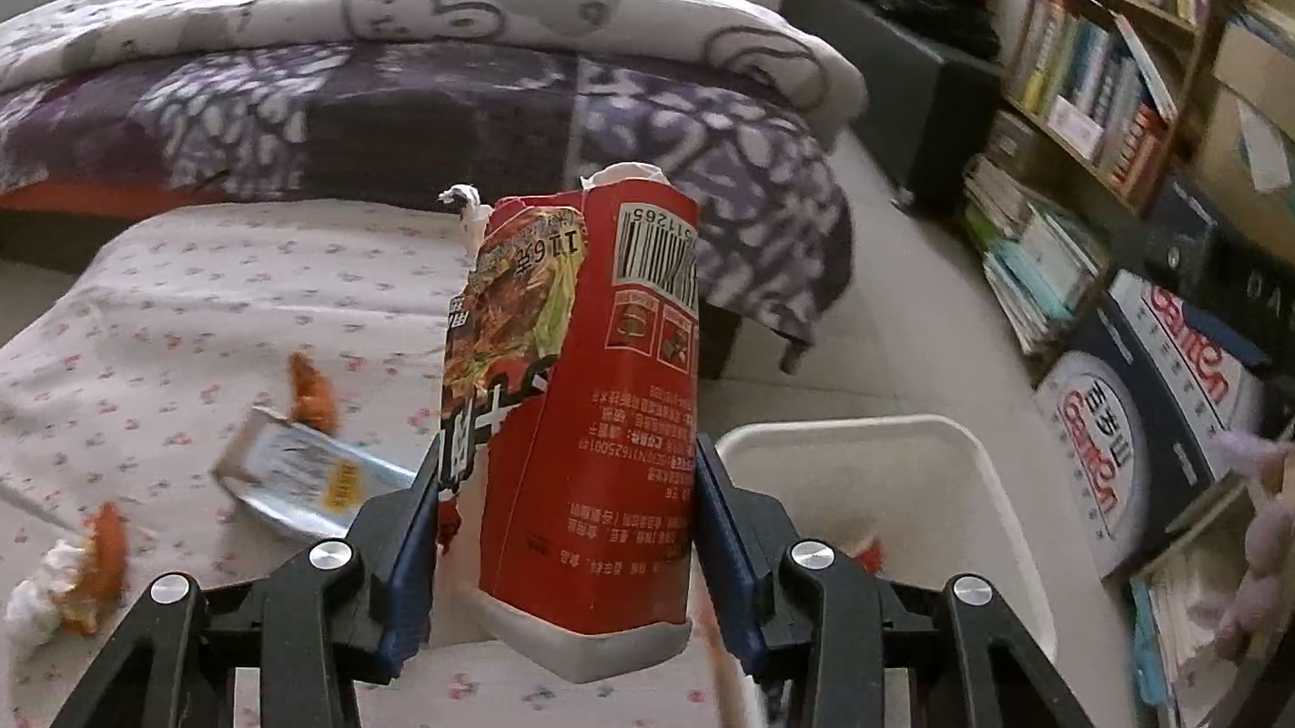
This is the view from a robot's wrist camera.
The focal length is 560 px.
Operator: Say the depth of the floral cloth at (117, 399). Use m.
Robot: 0.296
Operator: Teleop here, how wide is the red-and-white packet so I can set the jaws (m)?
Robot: 0.048
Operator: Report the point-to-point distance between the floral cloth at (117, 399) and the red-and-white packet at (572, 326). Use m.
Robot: 0.384
